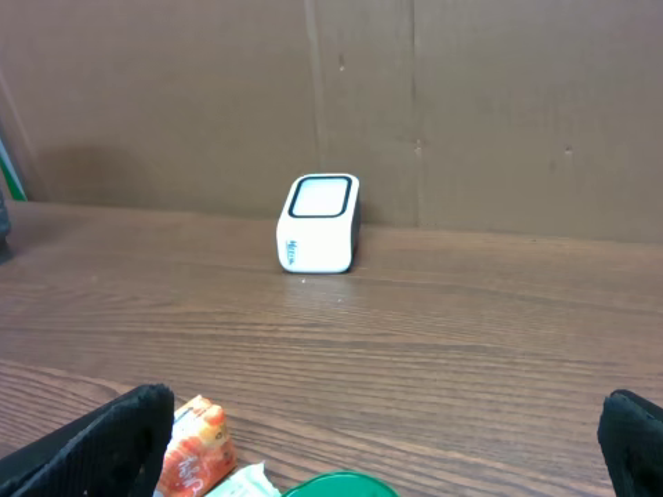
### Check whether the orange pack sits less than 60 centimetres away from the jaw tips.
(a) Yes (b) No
a

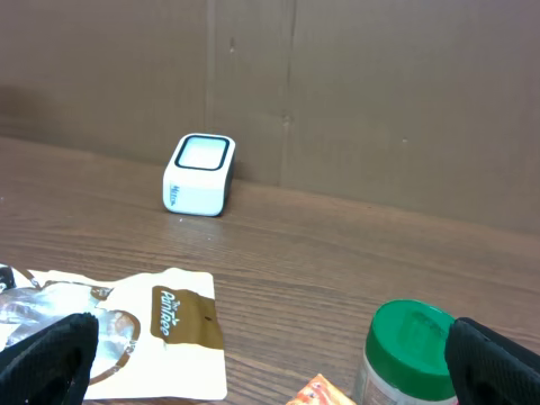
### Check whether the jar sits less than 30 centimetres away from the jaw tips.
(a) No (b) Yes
b

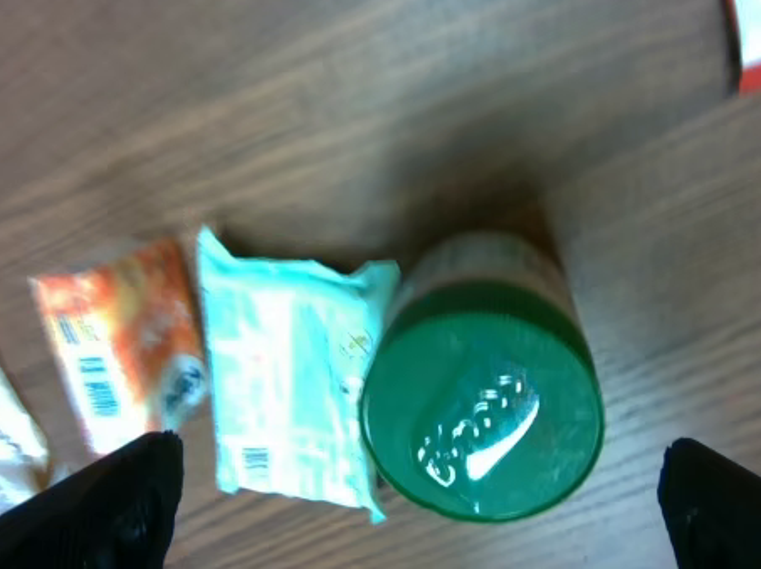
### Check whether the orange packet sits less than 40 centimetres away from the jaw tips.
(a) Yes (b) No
a

